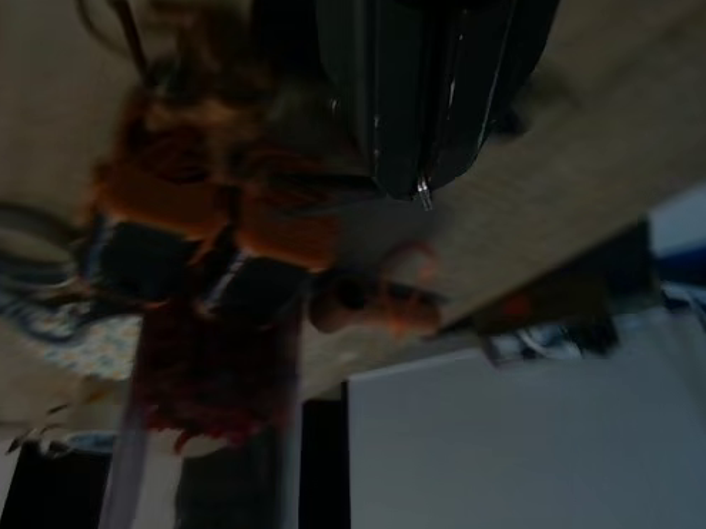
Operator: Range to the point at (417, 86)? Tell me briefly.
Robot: Approximately 7.3 centimeters.
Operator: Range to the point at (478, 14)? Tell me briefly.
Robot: Approximately 6.5 centimeters.
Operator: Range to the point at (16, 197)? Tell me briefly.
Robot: Approximately 38.7 centimeters.
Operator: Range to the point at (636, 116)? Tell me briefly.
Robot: Approximately 34.1 centimeters.
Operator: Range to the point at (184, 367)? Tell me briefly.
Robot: Approximately 37.8 centimeters.
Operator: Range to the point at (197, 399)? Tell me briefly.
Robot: Approximately 37.4 centimeters.
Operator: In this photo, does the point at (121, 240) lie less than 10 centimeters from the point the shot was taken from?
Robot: No.
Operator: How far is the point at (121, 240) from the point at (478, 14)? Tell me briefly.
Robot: They're about 25.5 centimeters apart.
